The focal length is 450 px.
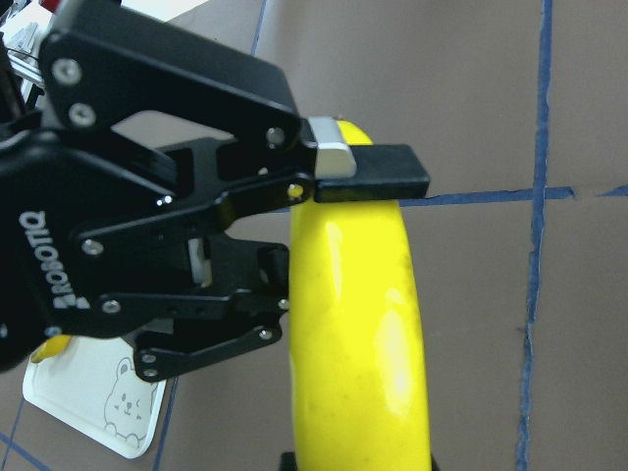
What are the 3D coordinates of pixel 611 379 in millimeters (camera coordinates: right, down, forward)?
(198, 97, 302)

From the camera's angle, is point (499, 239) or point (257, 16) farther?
point (257, 16)

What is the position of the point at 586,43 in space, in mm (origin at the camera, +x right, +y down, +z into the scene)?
(226, -159, 376)

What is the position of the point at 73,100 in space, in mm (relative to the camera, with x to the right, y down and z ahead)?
(-55, -30, 103)

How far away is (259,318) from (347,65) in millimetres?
435

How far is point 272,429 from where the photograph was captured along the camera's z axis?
0.452 meters

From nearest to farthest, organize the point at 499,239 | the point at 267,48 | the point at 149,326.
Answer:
the point at 149,326 → the point at 499,239 → the point at 267,48

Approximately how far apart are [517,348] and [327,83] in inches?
14.46

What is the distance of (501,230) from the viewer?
1.226ft

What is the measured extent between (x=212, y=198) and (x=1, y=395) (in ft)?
3.074

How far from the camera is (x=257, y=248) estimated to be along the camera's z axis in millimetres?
182

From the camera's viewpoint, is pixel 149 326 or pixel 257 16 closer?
pixel 149 326

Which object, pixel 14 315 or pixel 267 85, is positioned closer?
pixel 267 85

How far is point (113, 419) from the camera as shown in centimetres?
60.5

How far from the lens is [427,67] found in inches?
18.40

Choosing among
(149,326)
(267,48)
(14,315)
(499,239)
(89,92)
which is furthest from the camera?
(267,48)

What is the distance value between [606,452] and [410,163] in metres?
0.273

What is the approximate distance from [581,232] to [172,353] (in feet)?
1.001

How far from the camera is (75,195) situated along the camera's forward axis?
0.388 ft

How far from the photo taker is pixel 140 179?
121 mm

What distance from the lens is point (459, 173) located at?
1.349 feet

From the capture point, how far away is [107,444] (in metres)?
0.594

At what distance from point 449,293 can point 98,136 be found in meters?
0.326
